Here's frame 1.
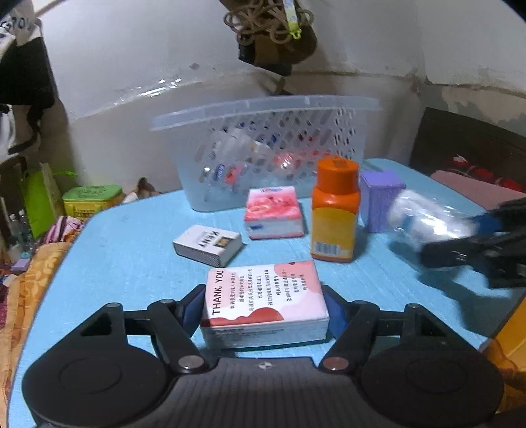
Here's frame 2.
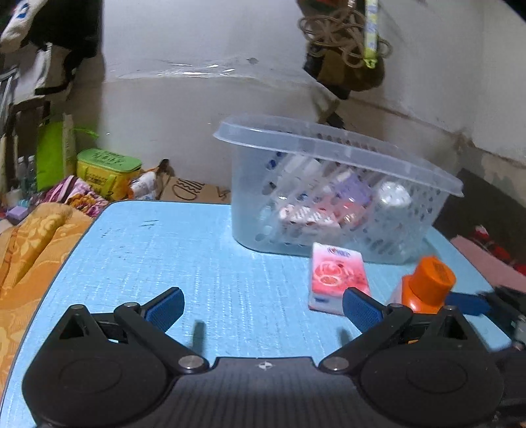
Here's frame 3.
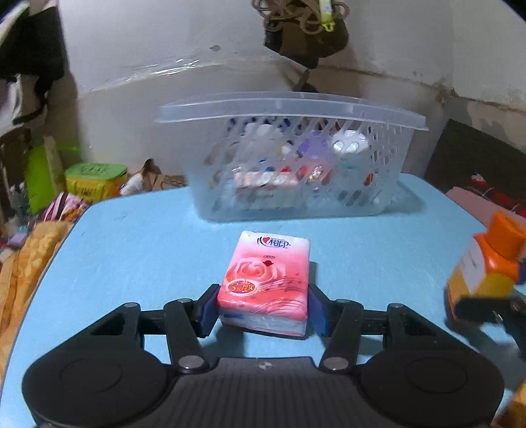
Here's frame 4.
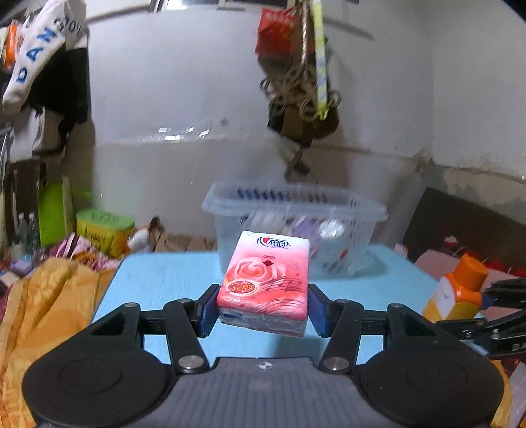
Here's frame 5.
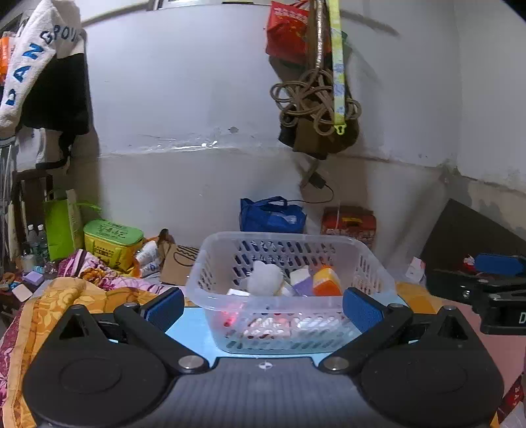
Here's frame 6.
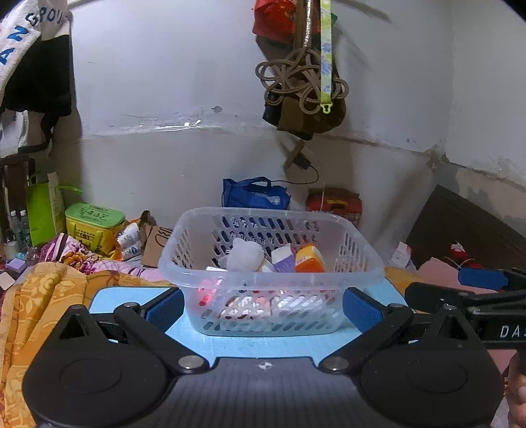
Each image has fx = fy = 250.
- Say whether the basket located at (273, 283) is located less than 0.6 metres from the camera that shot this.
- yep
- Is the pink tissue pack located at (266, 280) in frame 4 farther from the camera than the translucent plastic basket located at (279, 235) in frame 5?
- nope
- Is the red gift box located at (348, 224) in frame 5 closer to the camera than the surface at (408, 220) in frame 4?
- yep
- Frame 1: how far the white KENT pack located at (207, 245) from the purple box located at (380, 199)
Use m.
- 0.16 metres
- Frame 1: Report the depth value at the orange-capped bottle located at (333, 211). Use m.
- 0.17 metres
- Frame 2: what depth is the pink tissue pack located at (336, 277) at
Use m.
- 0.20 metres
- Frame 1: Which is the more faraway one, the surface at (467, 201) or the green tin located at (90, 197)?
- the green tin located at (90, 197)
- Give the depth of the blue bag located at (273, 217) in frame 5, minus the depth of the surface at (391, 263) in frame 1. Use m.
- 0.74 metres
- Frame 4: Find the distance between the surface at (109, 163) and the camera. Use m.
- 0.92 metres
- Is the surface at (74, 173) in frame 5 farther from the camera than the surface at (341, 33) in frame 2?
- yep
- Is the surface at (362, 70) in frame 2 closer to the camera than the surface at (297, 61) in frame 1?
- yep
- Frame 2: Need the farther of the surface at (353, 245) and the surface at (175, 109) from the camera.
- the surface at (175, 109)
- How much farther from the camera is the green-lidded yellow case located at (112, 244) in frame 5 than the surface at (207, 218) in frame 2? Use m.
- 0.57 metres
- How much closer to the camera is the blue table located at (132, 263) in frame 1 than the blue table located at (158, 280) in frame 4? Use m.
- 0.13 metres
